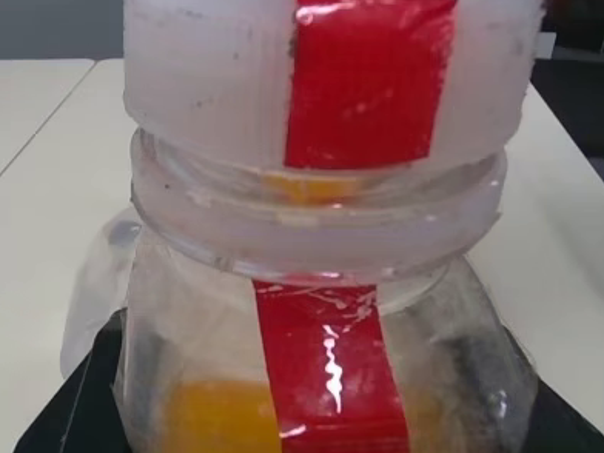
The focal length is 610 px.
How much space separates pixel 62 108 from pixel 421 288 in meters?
0.511

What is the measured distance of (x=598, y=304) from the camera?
305 millimetres

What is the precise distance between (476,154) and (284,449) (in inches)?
1.33

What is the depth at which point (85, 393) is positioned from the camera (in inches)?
2.60

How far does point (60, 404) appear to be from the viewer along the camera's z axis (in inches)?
2.56

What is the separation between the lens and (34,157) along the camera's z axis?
17.07 inches

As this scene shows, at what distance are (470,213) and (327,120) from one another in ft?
0.058

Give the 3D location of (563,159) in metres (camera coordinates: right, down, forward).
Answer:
(0.173, -0.044, 0.432)

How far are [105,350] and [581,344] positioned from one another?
259mm

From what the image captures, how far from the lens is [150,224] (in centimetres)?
6.4

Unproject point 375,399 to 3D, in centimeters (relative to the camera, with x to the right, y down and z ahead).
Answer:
(0.7, 1.6, 5.7)

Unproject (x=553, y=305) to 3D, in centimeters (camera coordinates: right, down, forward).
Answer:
(11.9, 3.8, 30.3)

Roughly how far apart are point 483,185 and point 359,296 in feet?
0.056

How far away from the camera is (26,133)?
0.471 meters

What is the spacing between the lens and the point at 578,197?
38.8 centimetres

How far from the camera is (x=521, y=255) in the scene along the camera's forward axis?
0.336 meters

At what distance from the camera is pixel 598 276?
322 mm
